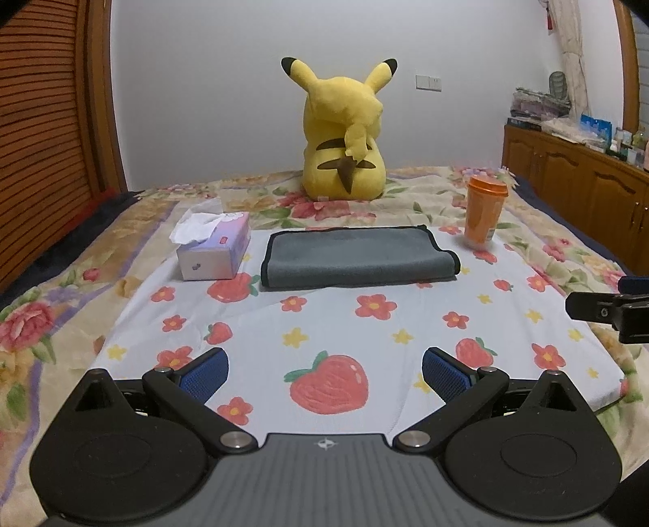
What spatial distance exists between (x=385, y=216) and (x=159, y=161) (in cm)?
161.3

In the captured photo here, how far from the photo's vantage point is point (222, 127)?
153.9 cm

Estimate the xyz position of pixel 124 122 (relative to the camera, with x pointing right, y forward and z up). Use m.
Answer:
(-1.296, 1.400, 1.011)

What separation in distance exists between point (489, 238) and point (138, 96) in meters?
1.990

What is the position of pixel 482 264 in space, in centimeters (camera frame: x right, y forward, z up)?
(27.1, 48.3, 2.9)

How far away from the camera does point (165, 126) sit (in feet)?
4.834

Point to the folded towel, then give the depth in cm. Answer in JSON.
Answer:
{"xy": [359, 255], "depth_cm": 48.1}

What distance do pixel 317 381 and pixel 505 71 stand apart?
2.194 meters

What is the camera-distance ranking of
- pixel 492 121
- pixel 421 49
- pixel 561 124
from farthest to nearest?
pixel 492 121 → pixel 421 49 → pixel 561 124

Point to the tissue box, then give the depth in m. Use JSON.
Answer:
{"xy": [214, 252], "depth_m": 0.426}

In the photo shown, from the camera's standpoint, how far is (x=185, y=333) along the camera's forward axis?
1.130ft

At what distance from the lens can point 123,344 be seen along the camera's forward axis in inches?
12.43

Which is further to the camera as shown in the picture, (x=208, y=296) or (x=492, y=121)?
(x=492, y=121)

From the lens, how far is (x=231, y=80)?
138.5 centimetres

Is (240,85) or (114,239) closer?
(114,239)

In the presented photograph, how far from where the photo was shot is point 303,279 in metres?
0.423

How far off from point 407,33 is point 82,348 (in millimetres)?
2008

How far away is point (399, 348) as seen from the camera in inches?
12.85

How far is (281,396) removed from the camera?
0.899ft
